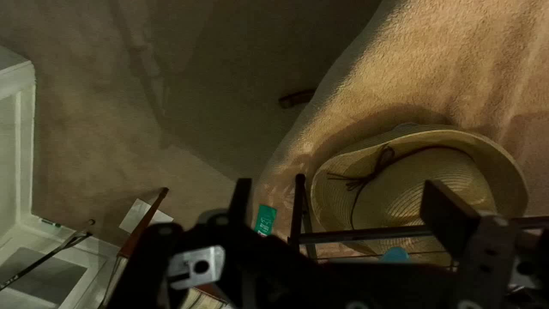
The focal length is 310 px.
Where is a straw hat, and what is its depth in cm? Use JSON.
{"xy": [366, 188], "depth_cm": 47.6}
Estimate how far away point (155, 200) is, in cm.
163.9
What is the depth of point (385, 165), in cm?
47.6
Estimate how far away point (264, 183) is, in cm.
55.0
